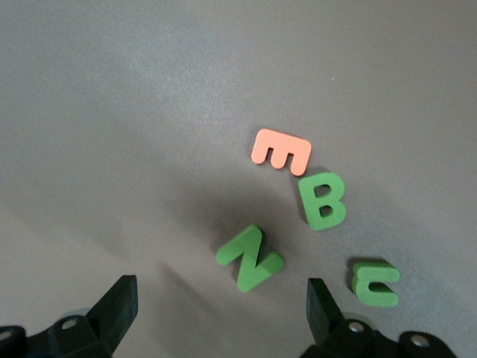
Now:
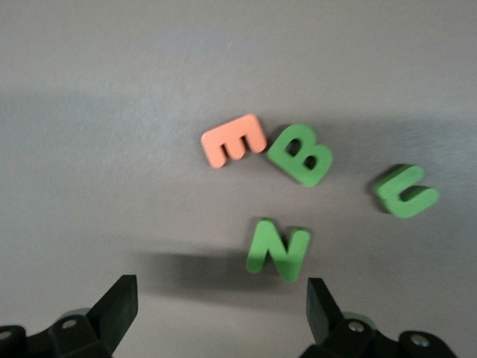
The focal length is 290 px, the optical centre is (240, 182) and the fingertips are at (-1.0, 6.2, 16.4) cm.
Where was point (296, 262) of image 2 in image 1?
[257, 278]
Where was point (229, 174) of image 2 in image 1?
[257, 173]
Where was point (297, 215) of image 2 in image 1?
[283, 243]
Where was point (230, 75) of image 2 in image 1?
[314, 102]
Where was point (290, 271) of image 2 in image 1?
[247, 282]
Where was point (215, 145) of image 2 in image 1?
[264, 144]
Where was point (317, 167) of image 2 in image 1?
[326, 218]
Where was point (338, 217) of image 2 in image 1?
[313, 267]
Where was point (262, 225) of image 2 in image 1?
[253, 231]
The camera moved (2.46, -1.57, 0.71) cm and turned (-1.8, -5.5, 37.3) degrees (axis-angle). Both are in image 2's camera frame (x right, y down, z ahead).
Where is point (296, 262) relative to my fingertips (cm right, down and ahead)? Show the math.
Same point in image 1: (257, 278)
Lens distortion: small
Corrected for the turn = (257, 278) rotated by (1.8, 5.5, -37.3) degrees = (336, 231)
Disparity in x = 336 - 296 = 40 px
Pixels from centre = 336 - 240 = 96 px
Depth = (focal length · move right - pixels from centre · move ahead) / disparity = (290 · 2.46 - 96 · 0.71) / 40 = (713.4 - 68.16) / 40 = 645.24 / 40 = 16.1 cm
Right of the camera = (x - centre x) · depth / focal length = (296 - 240) · 16.1 / 290 = 3.1 cm
Down from the camera = (y - centre y) · depth / focal length = (262 - 182) · 16.1 / 290 = 4.4 cm
Offset = (right, down, depth) - fingertips = (3.1, 4.4, 16.1) - (-1.0, 6.2, 16.4) = (4.1, -1.8, -0.3) cm
Would closing now pinch that exact spot? maybe
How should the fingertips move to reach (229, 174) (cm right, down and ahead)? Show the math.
Same point in image 1: (257, 173)
Lens distortion: small
Corrected for the turn = (257, 173) rotated by (1.8, 5.5, -37.3) degrees = (271, 147)
Disparity in x = 271 - 229 = 42 px
Pixels from centre = 271 - 240 = 31 px
Depth = (focal length · move right - pixels from centre · move ahead) / disparity = (290 · 2.46 - 31 · 0.71) / 42 = (713.4 - 22.01) / 42 = 691.39 / 42 = 16.5 cm
Right of the camera = (x - centre x) · depth / focal length = (229 - 240) · 16.5 / 290 = -0.6 cm
Down from the camera = (y - centre y) · depth / focal length = (174 - 182) · 16.5 / 290 = -0.5 cm
Offset = (right, down, depth) - fingertips = (-0.6, -0.5, 16.5) - (-1.0, 6.2, 16.4) = (0.4, -6.7, 0.1) cm
Would closing now pinch that exact spot? no
